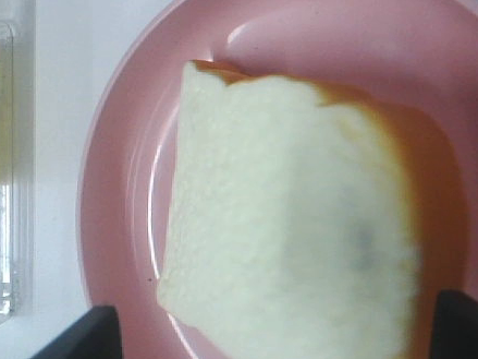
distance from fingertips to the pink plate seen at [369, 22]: 12.1 cm
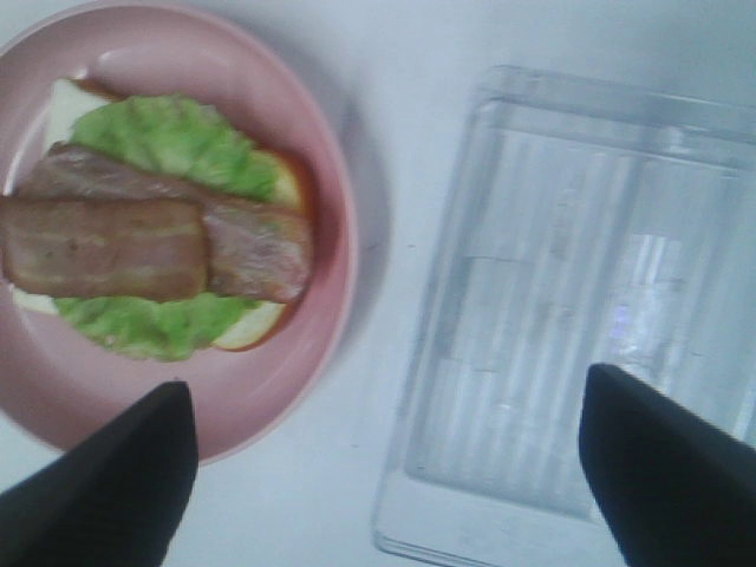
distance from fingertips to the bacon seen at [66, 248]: 18.7 cm
